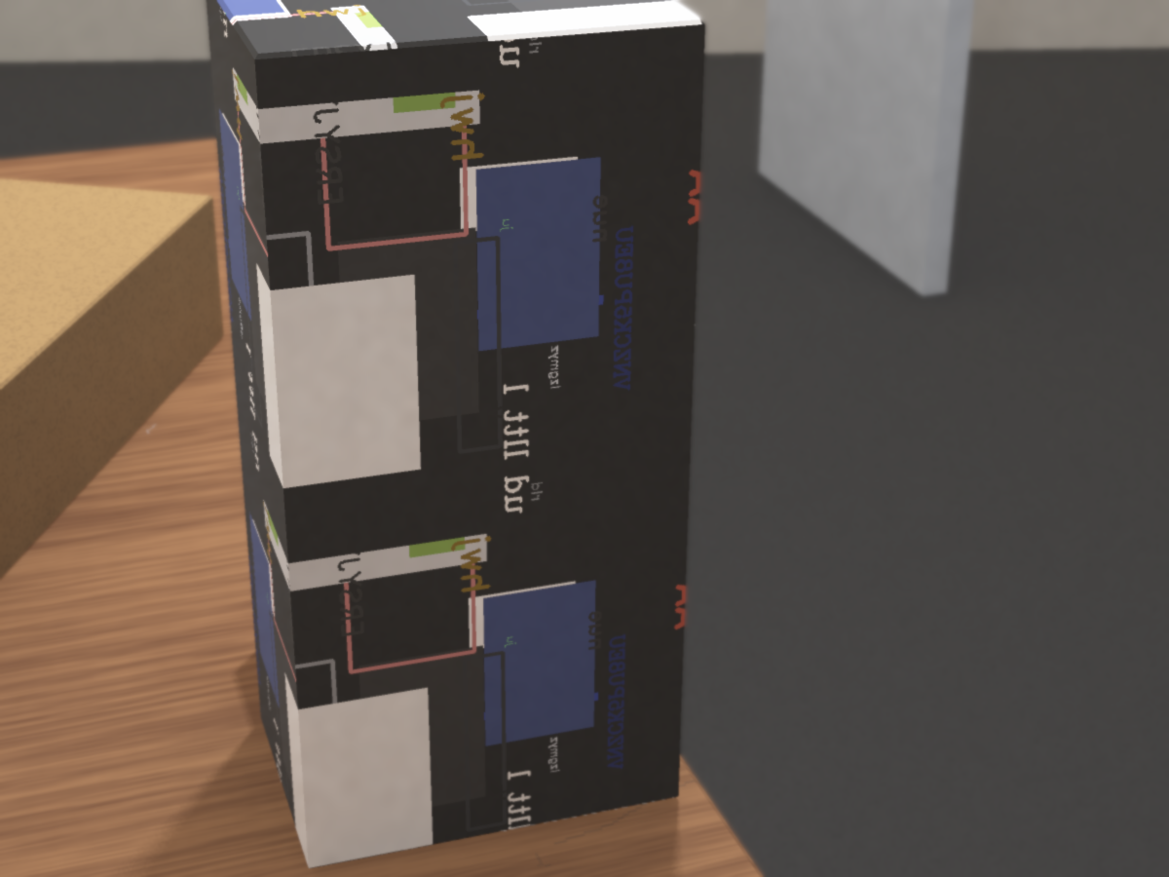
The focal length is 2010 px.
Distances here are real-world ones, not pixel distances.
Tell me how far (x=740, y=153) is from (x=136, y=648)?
2.502 m

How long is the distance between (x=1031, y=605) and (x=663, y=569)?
1.442m

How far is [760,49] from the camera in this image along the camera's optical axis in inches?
134.60

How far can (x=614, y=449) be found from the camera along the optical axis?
406 mm

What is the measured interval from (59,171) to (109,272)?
0.832 feet

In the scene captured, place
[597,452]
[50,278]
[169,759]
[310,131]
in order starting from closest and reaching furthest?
1. [310,131]
2. [597,452]
3. [169,759]
4. [50,278]

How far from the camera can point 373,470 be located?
390 millimetres

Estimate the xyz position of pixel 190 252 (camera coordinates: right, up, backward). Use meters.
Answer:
(-0.126, 0.059, -0.641)

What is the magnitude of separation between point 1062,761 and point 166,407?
3.684 ft

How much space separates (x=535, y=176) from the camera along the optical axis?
14.75 inches

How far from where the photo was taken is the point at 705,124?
3063 millimetres

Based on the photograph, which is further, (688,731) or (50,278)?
(688,731)

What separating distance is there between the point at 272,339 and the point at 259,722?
135mm

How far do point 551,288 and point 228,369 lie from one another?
0.291m

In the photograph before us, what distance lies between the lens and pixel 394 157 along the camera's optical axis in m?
0.364

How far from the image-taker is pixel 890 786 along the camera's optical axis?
1.562m

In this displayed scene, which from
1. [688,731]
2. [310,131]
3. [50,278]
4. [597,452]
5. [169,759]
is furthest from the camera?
[688,731]

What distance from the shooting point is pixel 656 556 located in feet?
1.379

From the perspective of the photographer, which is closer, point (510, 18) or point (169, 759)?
point (510, 18)

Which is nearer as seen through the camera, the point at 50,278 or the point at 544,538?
the point at 544,538

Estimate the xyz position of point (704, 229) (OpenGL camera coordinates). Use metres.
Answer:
(0.159, 0.276, -2.656)

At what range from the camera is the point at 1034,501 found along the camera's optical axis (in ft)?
6.509

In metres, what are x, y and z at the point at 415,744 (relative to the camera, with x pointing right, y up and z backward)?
(-0.035, -0.064, -0.422)
